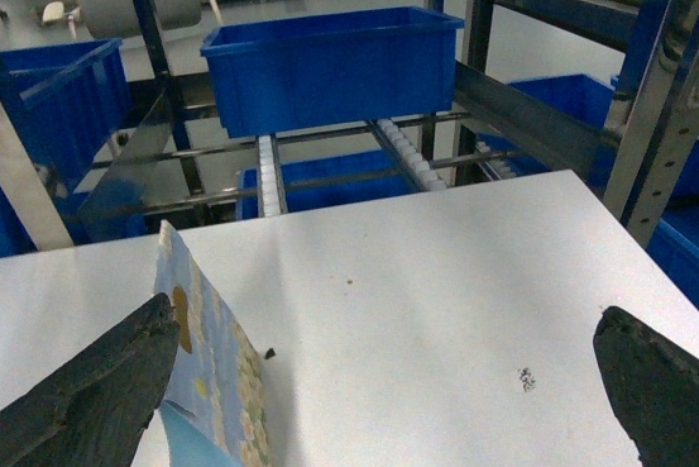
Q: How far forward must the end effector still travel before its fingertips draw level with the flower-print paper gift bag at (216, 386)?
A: Approximately 107 mm.
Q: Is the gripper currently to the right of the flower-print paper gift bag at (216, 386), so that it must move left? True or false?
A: True.
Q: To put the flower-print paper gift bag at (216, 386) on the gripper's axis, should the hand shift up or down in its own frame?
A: Down.
